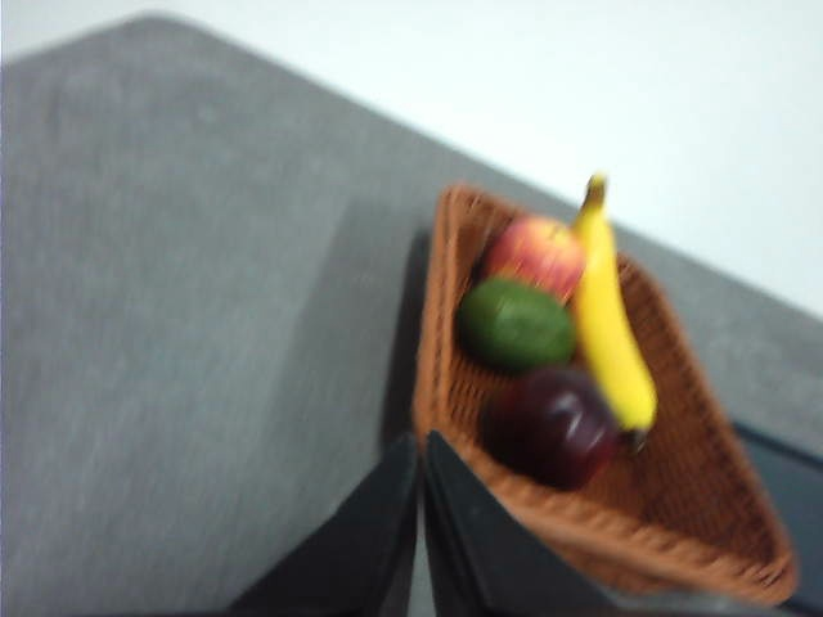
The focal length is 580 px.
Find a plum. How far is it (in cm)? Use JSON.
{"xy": [557, 426], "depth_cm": 27.9}
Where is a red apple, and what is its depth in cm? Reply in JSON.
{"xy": [540, 251], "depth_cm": 39.5}
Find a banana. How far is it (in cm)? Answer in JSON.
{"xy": [606, 321], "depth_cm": 40.3}
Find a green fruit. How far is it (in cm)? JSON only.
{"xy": [516, 324], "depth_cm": 34.6}
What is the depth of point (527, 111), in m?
0.698
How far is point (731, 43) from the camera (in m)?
0.646
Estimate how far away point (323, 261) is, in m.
0.407
